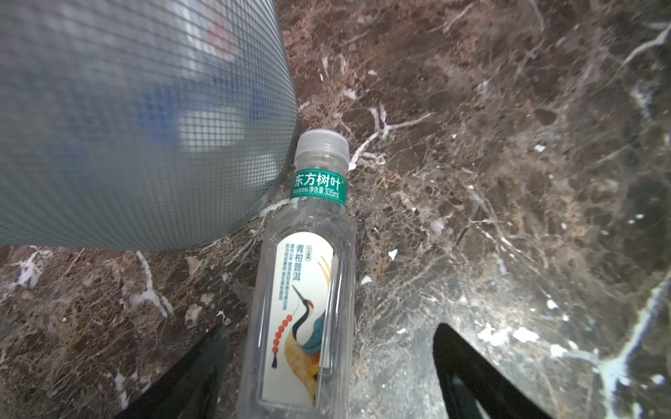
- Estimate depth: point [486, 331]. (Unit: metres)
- Around 0.164 m.
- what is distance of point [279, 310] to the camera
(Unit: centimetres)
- 11.9 cm from the camera.
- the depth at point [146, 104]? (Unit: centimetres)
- Looks like 8.3 cm.
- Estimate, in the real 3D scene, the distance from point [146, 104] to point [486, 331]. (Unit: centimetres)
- Around 22.5 cm.
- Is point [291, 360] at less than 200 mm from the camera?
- Yep.
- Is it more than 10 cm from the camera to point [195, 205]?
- Yep.
